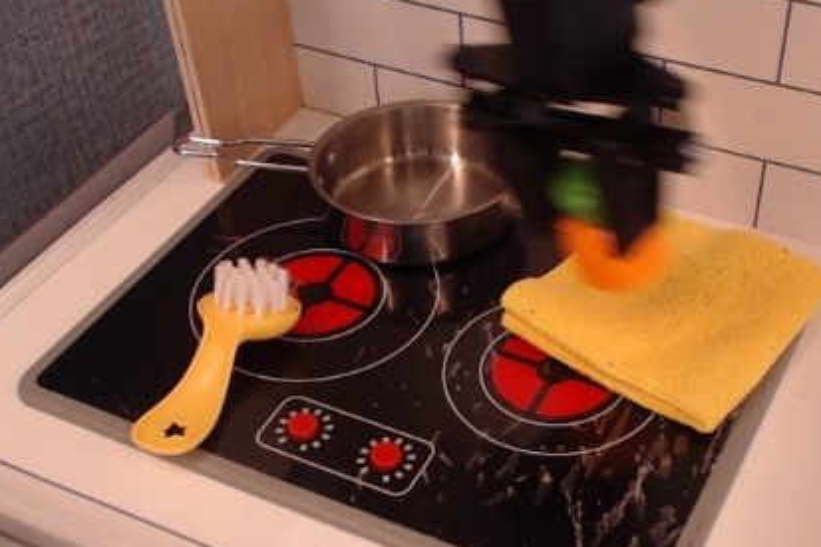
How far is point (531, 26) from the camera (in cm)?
39.5
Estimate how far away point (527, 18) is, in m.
0.394
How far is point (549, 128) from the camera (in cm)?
42.9
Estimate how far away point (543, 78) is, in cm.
40.6
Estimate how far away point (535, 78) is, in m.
0.409
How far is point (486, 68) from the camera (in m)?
0.430
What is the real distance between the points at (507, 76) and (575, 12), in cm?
3.9
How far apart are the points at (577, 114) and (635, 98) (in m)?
0.042
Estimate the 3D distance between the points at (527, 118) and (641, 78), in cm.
5.1
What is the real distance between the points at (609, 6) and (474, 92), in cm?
6.8
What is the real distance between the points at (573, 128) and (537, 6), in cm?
4.7
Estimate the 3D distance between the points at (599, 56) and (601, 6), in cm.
1.6
